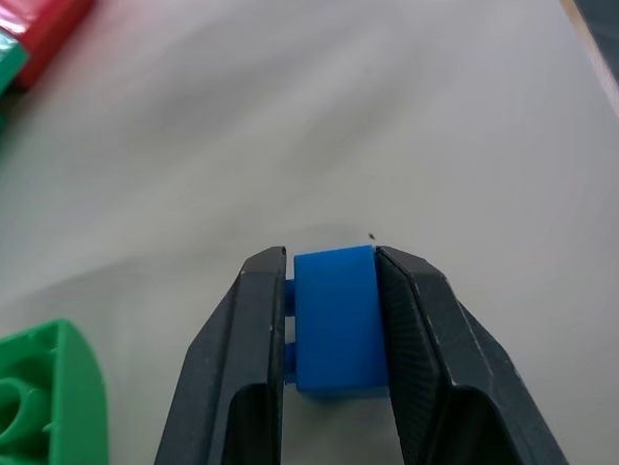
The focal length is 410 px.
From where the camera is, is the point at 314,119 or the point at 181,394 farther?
the point at 314,119

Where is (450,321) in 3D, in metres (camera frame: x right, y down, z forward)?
(0.023, 0.014, 0.066)

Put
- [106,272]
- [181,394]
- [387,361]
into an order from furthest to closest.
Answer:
[106,272] > [387,361] > [181,394]

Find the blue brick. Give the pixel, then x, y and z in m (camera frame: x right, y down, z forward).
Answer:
[334,316], at (0.005, 0.018, 0.087)

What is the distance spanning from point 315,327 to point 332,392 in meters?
0.014

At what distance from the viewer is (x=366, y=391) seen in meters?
0.085

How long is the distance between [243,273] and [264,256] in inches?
0.45

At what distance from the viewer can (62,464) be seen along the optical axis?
3.39 inches

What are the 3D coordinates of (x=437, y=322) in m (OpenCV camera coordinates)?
(0.020, 0.014, 0.066)

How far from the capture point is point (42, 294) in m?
0.139

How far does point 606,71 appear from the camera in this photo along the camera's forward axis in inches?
6.36

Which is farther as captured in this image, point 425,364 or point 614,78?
point 614,78

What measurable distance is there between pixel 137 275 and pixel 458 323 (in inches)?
4.29

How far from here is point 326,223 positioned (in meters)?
0.137

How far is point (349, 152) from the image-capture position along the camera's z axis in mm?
154

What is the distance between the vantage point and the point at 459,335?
64 mm

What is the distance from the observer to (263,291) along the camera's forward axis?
72mm
